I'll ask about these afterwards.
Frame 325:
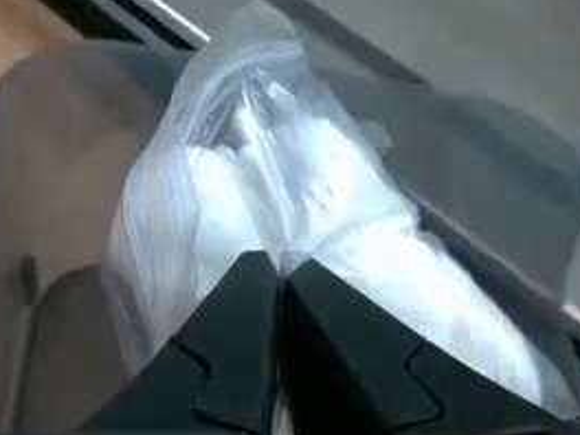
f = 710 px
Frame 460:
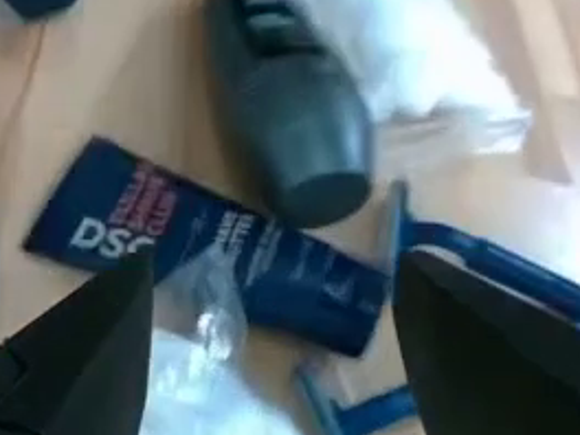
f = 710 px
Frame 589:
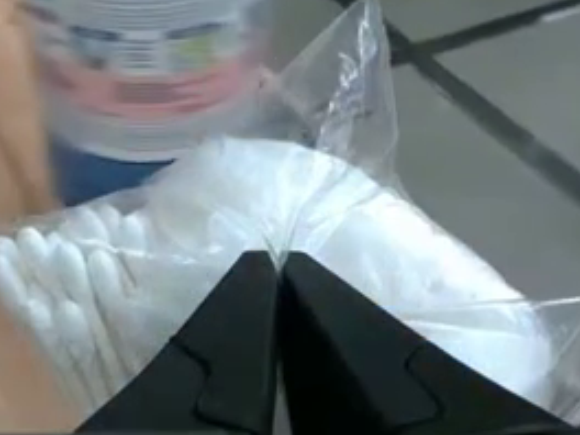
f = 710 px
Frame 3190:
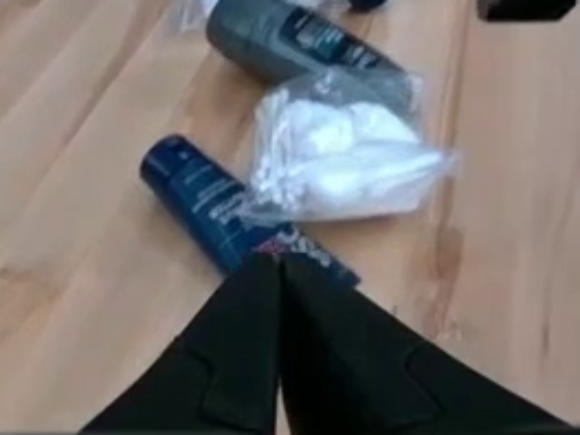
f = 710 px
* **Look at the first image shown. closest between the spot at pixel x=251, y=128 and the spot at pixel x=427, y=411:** the spot at pixel x=427, y=411
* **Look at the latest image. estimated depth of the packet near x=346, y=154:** 12.1 inches
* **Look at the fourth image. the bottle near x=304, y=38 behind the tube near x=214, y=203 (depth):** 2.4 inches
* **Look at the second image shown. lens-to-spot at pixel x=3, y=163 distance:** 8.4 inches
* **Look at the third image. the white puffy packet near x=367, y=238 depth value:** 6.1 inches
